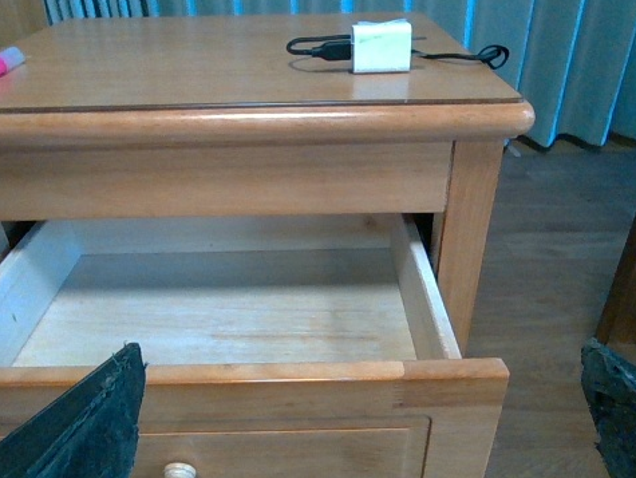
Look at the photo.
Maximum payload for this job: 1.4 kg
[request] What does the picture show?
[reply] A wooden cabinet with an empty drawer pulled open, a small white box and a black cable on top, and a blue curtain behind it.
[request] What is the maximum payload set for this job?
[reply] 1.4 kg
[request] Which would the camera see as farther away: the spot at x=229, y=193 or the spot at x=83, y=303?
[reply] the spot at x=83, y=303
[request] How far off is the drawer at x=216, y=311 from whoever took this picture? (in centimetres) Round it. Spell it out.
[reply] forty-nine centimetres
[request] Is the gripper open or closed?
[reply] It is open.
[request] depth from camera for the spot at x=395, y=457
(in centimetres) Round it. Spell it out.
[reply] thirty-one centimetres
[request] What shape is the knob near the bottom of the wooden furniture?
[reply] The knob is round.
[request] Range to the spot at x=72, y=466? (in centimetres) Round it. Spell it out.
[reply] eight centimetres
